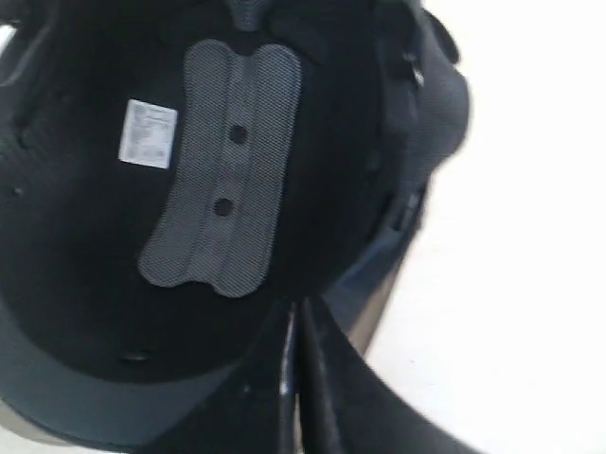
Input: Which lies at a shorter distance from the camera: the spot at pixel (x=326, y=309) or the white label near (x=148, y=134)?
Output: The spot at pixel (x=326, y=309) is the nearer one.
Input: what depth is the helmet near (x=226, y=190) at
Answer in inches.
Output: About 11.8 inches.
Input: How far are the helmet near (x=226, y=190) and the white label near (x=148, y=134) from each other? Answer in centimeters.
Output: It comes to 6.3 centimeters.
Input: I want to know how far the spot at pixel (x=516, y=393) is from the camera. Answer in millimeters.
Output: About 275 millimeters.
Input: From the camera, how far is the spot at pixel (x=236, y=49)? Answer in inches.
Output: 12.1 inches or so.
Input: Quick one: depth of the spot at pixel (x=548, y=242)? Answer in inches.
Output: Close to 11.8 inches.
